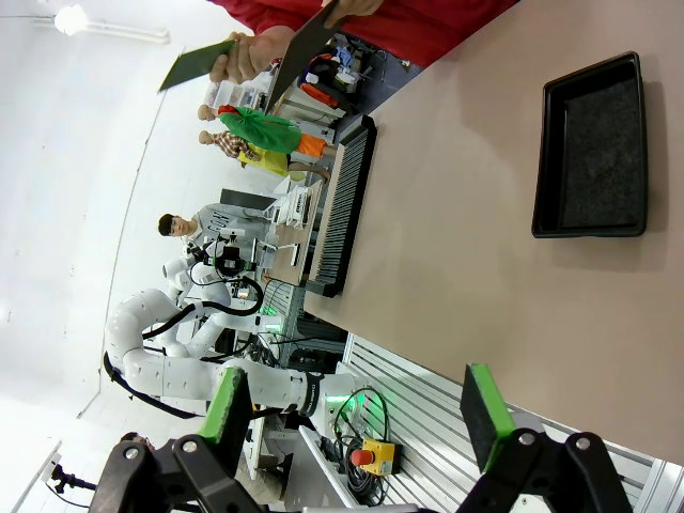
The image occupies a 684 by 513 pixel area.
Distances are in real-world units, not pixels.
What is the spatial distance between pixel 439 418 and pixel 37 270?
18.608 feet

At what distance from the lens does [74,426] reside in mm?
3467

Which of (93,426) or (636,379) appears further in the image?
(93,426)

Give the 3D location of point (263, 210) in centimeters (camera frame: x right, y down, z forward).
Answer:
(-63.9, -44.0, 299.3)

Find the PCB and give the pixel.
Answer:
[196, 62]

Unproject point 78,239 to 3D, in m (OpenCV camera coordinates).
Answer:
(-3.648, -0.350, 4.409)

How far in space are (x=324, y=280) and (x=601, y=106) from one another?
790 millimetres

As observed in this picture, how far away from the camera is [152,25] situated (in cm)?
417.0

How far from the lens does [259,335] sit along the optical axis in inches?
84.76

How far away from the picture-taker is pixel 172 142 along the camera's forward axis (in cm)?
476.4

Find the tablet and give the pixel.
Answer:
[301, 51]

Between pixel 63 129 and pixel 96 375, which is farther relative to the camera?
pixel 96 375

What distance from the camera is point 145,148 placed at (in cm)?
463.6

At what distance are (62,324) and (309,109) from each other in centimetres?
459.0

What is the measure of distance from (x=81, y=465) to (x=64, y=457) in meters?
0.222

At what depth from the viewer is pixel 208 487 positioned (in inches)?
3.39

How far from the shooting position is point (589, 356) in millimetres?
307

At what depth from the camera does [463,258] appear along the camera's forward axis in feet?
1.759

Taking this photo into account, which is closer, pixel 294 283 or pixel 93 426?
pixel 294 283
